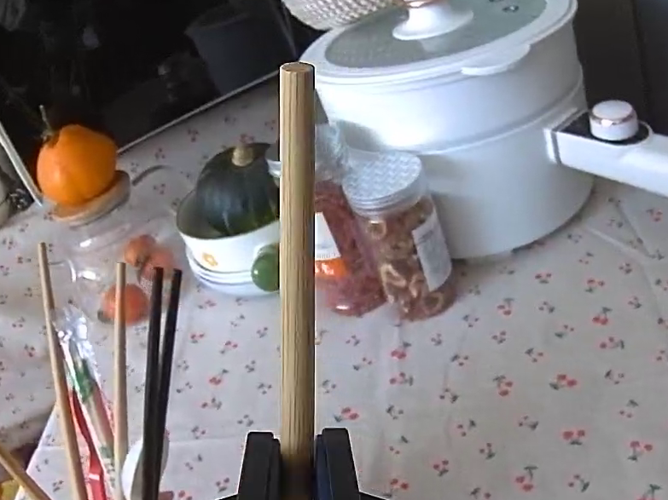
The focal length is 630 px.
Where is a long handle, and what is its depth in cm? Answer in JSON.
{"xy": [301, 486], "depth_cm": 11.9}
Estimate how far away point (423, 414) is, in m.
0.413
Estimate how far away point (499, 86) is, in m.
0.406
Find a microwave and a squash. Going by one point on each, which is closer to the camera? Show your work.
Microwave: pixel (130, 17), depth ~ 63.1 cm
Squash: pixel (73, 167), depth ~ 55.0 cm
Compare the depths: 55.0 < 63.1
Closer to the camera: squash
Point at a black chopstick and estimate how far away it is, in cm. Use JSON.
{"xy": [154, 425], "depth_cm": 25.5}
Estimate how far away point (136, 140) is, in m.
0.691
